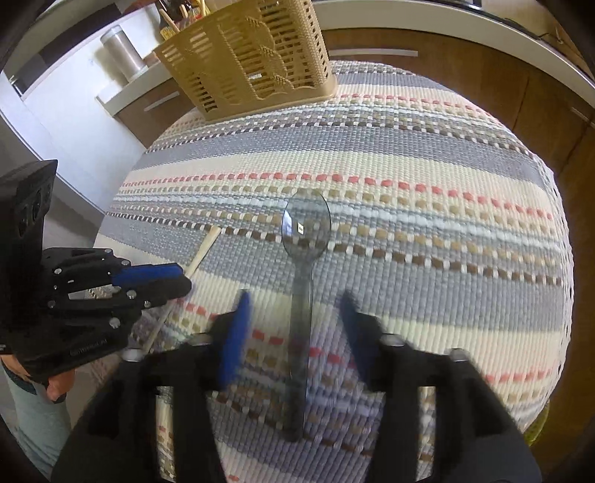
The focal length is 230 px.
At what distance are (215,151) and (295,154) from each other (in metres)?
0.11

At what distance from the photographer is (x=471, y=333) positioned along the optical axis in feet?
0.34

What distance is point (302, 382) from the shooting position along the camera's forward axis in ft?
0.41

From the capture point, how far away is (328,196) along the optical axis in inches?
6.82

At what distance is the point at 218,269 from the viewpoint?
0.18 metres

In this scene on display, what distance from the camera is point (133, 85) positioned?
13.68 inches

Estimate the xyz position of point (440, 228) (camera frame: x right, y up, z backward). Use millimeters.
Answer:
(100, 10, -137)

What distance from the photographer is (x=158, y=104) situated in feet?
1.37

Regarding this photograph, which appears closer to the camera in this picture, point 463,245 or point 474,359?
point 474,359

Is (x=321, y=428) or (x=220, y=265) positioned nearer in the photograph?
(x=321, y=428)

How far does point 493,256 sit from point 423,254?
0.188ft

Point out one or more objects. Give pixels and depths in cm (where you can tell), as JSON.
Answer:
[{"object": "grey see-through spoon", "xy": [303, 260]}, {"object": "tan slotted basket", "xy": [253, 55], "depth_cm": 17.7}]

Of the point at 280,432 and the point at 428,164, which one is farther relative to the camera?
the point at 428,164

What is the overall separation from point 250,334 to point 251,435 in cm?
7.9

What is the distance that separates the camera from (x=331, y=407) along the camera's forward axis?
113 mm

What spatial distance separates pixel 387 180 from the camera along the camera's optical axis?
164 millimetres

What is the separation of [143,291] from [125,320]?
0.03 metres

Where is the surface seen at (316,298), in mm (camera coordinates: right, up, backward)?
(13, -36, -146)
